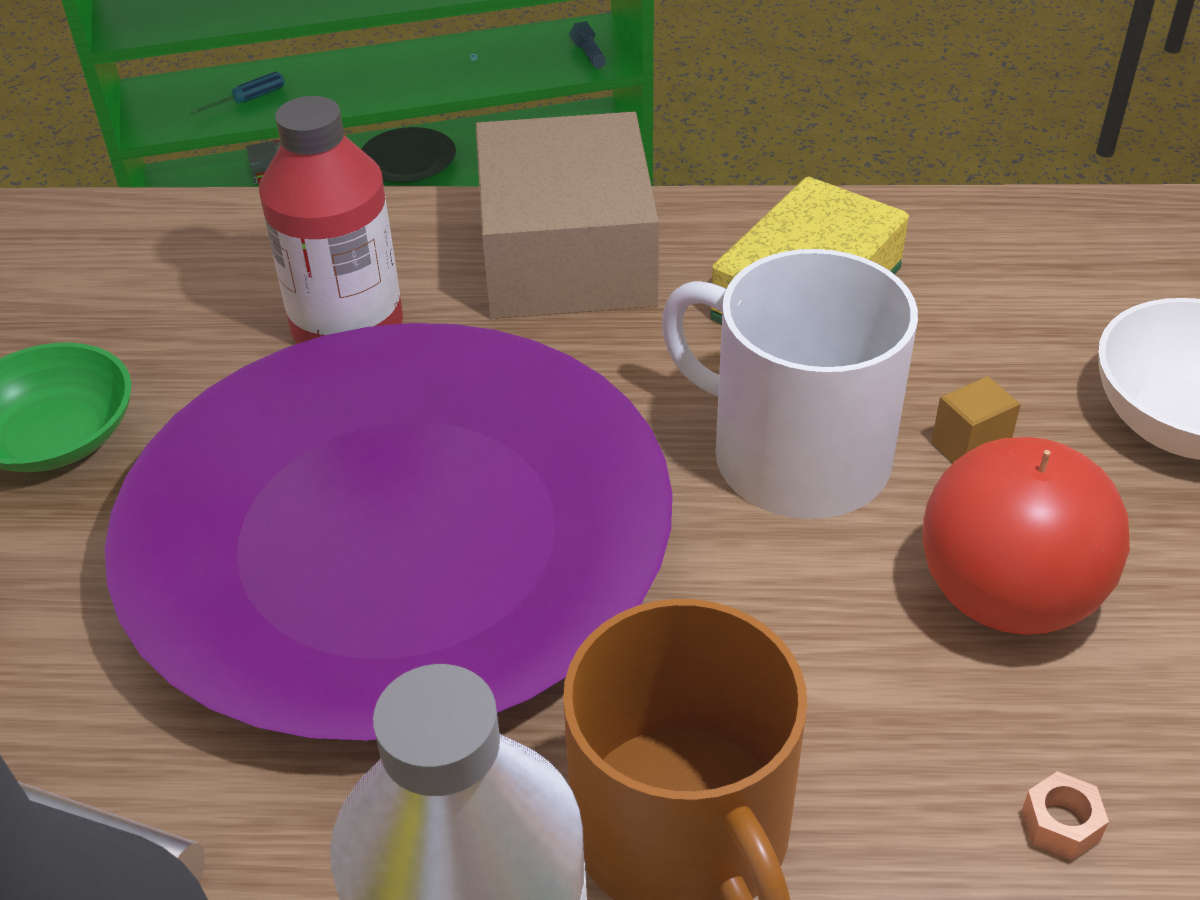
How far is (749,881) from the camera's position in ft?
1.67

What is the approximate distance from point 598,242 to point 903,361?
18.9 centimetres

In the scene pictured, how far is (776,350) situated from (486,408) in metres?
0.14

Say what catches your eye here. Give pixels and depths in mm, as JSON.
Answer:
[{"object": "mug", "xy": [799, 411], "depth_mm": 608}, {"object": "bottle", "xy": [328, 225], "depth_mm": 682}]

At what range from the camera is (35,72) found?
2.60 meters

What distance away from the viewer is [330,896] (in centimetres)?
52.6

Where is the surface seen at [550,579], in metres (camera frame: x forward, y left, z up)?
(0.623, 0.021, -0.056)

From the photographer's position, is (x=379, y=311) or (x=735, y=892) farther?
(x=379, y=311)

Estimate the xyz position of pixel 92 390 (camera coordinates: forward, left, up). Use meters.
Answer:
(0.714, 0.252, 0.030)

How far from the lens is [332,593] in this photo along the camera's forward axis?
623 millimetres

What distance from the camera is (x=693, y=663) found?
21.21 inches

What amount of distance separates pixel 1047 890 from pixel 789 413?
0.698ft

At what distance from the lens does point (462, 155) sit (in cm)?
209.8

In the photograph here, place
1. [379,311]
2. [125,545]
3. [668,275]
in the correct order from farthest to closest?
[668,275]
[379,311]
[125,545]

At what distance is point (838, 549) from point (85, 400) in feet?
1.23

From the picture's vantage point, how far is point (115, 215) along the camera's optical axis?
833mm

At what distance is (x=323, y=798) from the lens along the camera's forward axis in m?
0.56

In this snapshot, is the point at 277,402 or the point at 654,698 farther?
the point at 277,402
